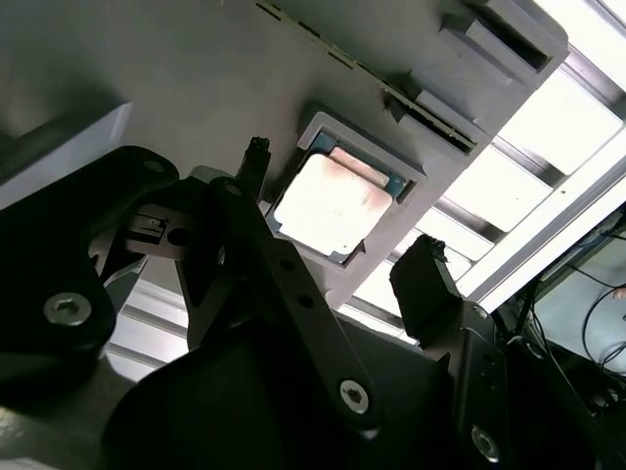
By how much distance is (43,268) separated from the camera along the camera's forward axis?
2.51 inches

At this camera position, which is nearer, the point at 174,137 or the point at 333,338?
the point at 333,338

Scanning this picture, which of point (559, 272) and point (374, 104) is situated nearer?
point (374, 104)

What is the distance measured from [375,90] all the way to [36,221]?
0.13 metres

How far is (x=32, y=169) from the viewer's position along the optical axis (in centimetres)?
11.1

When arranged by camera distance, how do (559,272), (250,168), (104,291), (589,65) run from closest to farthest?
(104,291), (250,168), (589,65), (559,272)

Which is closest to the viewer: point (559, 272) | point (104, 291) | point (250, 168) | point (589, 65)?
point (104, 291)

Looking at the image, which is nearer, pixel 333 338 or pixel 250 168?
pixel 333 338

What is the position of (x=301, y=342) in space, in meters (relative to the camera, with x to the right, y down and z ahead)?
(-0.002, 0.019, 0.069)

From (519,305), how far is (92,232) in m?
1.32

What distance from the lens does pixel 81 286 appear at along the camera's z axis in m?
0.06

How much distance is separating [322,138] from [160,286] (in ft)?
0.42

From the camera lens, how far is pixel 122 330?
0.25 meters

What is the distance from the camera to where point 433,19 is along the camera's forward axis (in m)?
0.14

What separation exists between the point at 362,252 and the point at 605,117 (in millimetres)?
125

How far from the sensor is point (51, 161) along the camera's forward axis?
4.72 inches

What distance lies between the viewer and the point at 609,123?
0.17 m

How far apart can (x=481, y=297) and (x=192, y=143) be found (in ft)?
0.61

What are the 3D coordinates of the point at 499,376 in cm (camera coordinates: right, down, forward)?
(4.2, 3.2, 8.6)

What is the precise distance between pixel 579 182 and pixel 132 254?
0.668 ft

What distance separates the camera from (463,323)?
105 millimetres

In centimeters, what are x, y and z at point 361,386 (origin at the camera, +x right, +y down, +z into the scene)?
(0.8, 2.6, 6.6)

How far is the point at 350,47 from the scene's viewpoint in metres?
0.15
